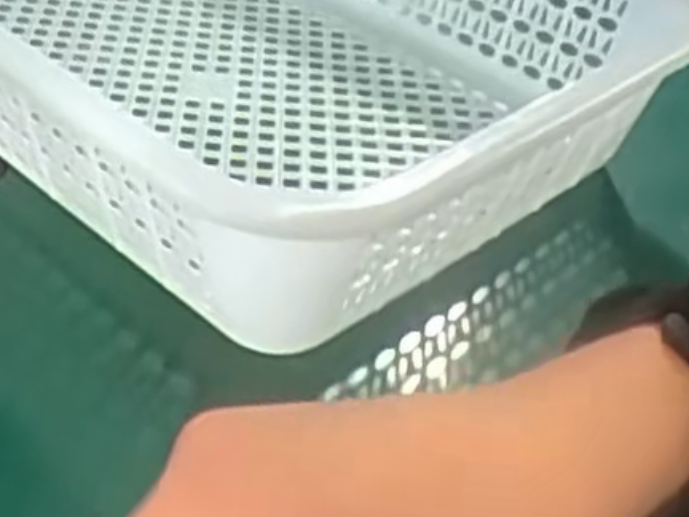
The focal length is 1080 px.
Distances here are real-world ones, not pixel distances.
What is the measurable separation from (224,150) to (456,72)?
0.131 metres

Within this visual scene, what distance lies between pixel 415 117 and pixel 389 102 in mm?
15

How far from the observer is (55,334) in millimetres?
350

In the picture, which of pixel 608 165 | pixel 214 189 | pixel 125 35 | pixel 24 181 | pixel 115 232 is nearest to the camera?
pixel 214 189

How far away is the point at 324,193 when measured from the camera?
43.1 cm

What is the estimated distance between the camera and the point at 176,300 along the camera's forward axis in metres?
0.355

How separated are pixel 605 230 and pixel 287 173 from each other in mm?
126

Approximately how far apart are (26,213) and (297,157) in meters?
0.110

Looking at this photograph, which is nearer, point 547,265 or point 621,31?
point 547,265

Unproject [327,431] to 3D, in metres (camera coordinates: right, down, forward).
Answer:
(-0.003, 0.033, 0.212)

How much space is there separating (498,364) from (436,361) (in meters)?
0.022

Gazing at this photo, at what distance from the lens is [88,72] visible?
0.486m

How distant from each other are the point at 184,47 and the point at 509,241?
0.196 meters

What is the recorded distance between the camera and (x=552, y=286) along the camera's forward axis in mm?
397

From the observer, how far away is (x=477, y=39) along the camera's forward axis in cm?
51.0

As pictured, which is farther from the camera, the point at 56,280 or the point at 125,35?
the point at 125,35

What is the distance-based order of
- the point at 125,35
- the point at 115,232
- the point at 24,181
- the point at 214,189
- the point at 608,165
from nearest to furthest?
the point at 214,189 → the point at 115,232 → the point at 24,181 → the point at 608,165 → the point at 125,35

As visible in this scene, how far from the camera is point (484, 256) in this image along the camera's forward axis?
0.397m

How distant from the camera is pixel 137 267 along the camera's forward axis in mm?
368

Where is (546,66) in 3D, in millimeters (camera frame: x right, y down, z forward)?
(91, -87, 488)

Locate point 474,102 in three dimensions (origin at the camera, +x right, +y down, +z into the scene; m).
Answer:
(0.059, -0.071, 0.494)

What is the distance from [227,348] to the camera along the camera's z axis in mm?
342

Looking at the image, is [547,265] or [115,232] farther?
[547,265]
